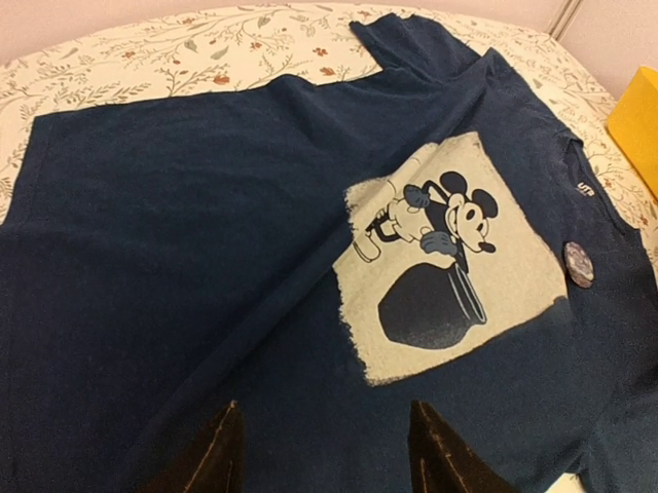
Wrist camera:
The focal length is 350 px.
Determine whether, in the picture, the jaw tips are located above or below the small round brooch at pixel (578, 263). below
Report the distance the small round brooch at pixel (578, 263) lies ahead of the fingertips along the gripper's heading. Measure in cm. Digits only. 15.8
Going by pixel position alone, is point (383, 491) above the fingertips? no
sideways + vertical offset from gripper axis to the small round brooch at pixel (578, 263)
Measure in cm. 22.0 to the right, 3.8 down
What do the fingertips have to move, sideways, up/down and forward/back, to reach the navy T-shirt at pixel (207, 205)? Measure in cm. 8.1 to the left, 1.2 up, 15.2 forward
